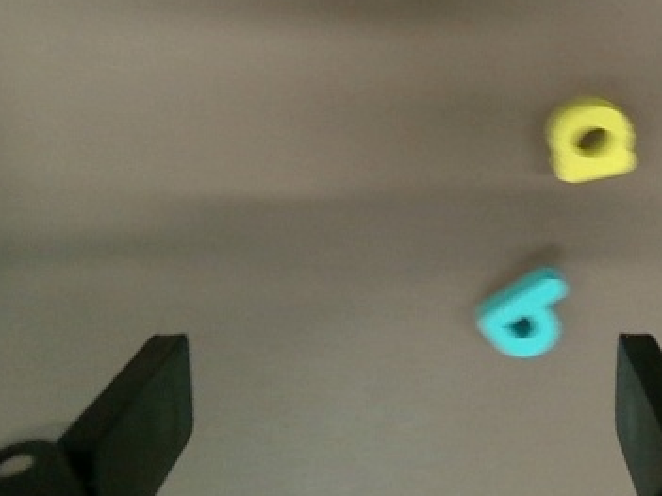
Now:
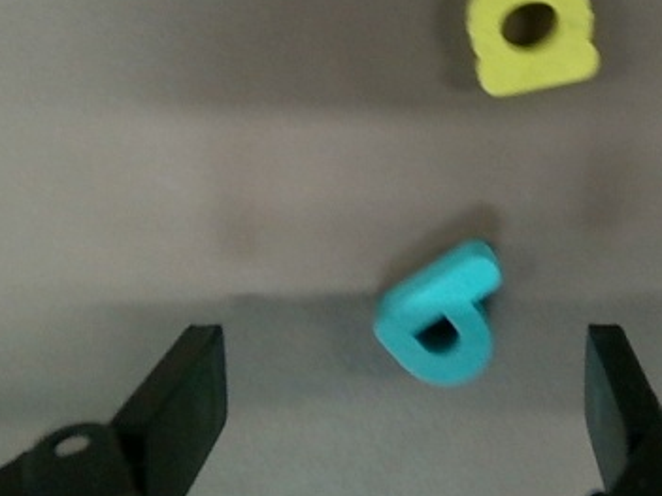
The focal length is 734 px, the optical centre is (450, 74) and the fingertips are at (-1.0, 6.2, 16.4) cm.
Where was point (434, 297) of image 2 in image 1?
[519, 304]
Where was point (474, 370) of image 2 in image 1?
[548, 346]
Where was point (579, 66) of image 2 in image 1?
[625, 165]
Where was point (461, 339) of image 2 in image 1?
[538, 328]
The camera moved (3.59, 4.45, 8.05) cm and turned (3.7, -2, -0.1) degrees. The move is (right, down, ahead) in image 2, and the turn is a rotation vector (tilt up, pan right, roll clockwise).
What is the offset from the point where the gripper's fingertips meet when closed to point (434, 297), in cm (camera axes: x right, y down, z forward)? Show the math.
In image 1: (519, 304)
Lens distortion: small
Corrected for the turn = (519, 304) rotated by (-3.7, 2, 0.1) degrees = (546, 358)
Shift in x = 546 - 434 = 112 px
Pixels from centre = 546 - 450 = 96 px
Depth = (focal length * move right - pixels from centre * move ahead) / shift = (734 * 3.59 - 96 * 8.05) / 112 = (2635.06 - 772.8) / 112 = 1862.26 / 112 = 16.6 cm
Right of the camera = (x - centre x) * depth / focal length = (434 - 450) * 16.6 / 734 = -0.4 cm
Down from the camera = (y - centre y) * depth / focal length = (297 - 74) * 16.6 / 734 = 5.0 cm
From the fingertips = (right, down, depth) - fingertips = (-0.4, 5.0, 16.6) - (-1.0, 6.2, 16.4) = (0.6, -1.2, 0.2) cm
Between the fingers? maybe
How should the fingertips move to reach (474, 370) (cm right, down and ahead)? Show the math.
In image 1: (548, 346)
Lens distortion: small
Corrected for the turn = (548, 346) rotated by (-3.7, 2, 0.1) degrees = (577, 403)
Shift in x = 577 - 474 = 103 px
Pixels from centre = 577 - 450 = 127 px
Depth = (focal length * move right - pixels from centre * move ahead) / shift = (734 * 3.59 - 127 * 8.05) / 103 = (2635.06 - 1022.35) / 103 = 1612.71 / 103 = 15.7 cm
Right of the camera = (x - centre x) * depth / focal length = (474 - 450) * 15.7 / 734 = 0.5 cm
Down from the camera = (y - centre y) * depth / focal length = (370 - 74) * 15.7 / 734 = 6.3 cm
From the fingertips = (right, down, depth) - fingertips = (0.5, 6.3, 15.7) - (-1.0, 6.2, 16.4) = (1.5, 0.1, -0.7) cm
Between the fingers? yes
